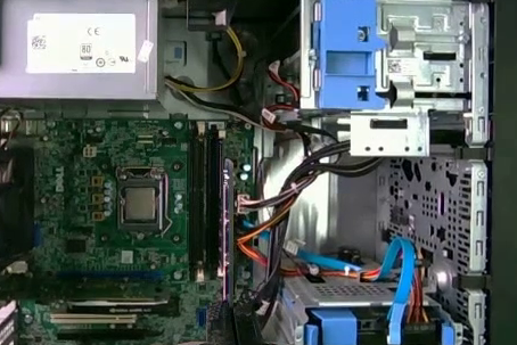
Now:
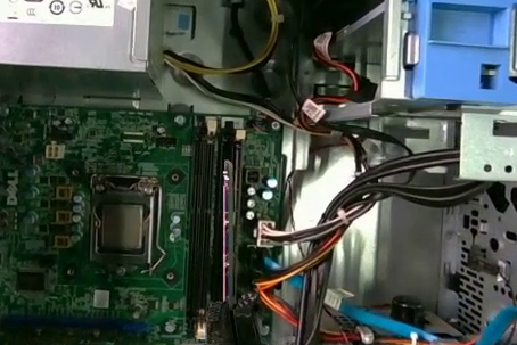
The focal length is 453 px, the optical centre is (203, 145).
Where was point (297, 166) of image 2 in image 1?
[265, 155]
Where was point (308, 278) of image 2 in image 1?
[272, 232]
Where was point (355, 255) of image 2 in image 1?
[312, 219]
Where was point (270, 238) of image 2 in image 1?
[246, 206]
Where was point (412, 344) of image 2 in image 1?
[346, 274]
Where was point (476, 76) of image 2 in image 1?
[355, 94]
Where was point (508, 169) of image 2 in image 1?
[381, 148]
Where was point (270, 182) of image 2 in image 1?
[245, 167]
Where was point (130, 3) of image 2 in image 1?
[144, 58]
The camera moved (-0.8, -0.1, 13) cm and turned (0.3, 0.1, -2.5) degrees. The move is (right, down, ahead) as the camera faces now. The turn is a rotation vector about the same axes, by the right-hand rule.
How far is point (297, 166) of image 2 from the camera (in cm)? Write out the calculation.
Same point in image 1: (265, 155)
Lens distortion: small
Without the rotation = (265, 155) rotated by (-0.3, -0.1, 2.5) degrees = (264, 160)
Parallax in x = 264 - 297 = -33 px
Pixels from centre = 264 - 203 = 61 px
Depth = (focal length · move right - pixels from centre · move ahead) / parallax = (453 · (-0.8) - 61 · 13) / (-33) = (-362.4 - 793) / (-33) = -1155.4 / (-33) = 35.0 cm
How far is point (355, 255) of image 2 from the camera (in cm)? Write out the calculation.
Same point in image 1: (312, 219)
Lens distortion: small
Without the rotation = (312, 219) rotated by (-0.3, -0.1, 2.5) degrees = (308, 226)
Parallax in x = 308 - 355 = -47 px
Pixels from centre = 308 - 203 = 105 px
Depth = (focal length · move right - pixels from centre · move ahead) / parallax = (453 · (-0.8) - 105 · 13) / (-47) = (-362.4 - 1365) / (-47) = -1727.4 / (-47) = 36.8 cm
